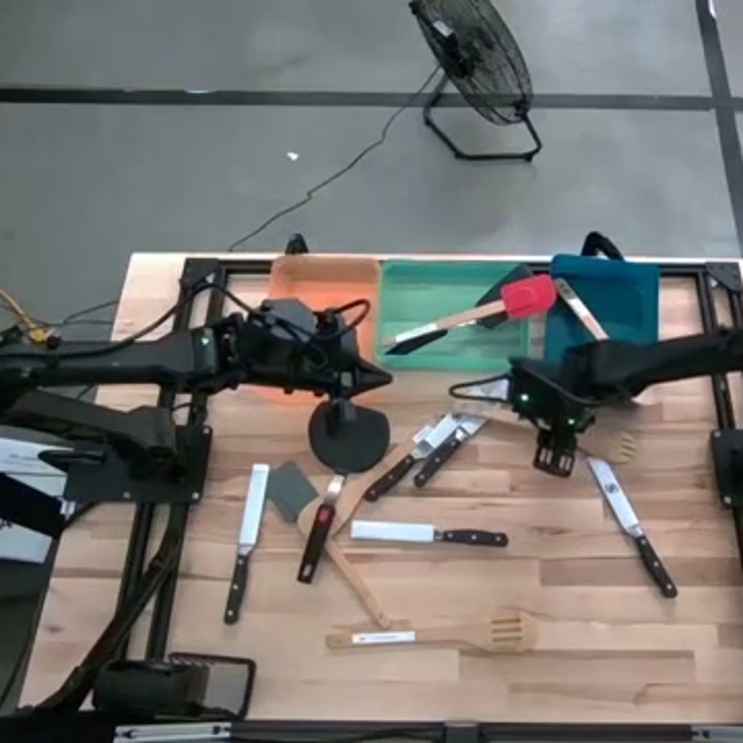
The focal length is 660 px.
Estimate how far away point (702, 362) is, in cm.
72.1
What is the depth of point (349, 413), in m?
0.814
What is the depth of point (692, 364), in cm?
72.9
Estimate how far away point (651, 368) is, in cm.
76.0
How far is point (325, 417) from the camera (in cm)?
83.7
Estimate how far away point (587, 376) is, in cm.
80.2
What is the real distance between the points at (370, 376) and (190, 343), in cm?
23.4
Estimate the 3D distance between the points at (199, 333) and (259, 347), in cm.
7.7
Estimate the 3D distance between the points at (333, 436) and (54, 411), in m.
0.332
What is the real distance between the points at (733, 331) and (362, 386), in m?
0.469
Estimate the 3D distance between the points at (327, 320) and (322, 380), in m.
0.079
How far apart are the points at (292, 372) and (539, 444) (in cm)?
36.3
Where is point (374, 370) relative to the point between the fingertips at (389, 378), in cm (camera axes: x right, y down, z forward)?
-1.8, -1.1, -2.0
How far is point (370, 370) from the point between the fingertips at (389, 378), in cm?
3.3
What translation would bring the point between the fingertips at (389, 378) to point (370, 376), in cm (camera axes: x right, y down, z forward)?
-2.2, -0.3, -3.1
